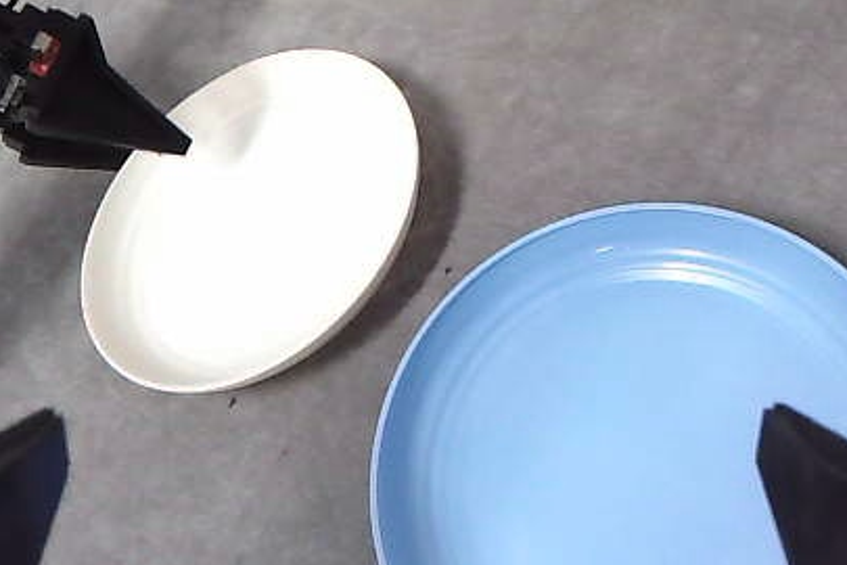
(1) What forward advance puts the fingertips level with the white plate at 235,254? Round it.
Solution: 0.35m
(2) How much approach distance remains between the fingertips and the blue plate at 578,549? Round it.
Solution: 0.17m
(3) Gripper vs the blue plate at 578,549 in the camera picture: move up or move down to point straight at it?
Solution: Down
(4) To center the gripper on the white plate at 235,254, go left or right?
Solution: Left
(5) The blue plate at 578,549 is on the left or the right of the end effector?
Solution: Right
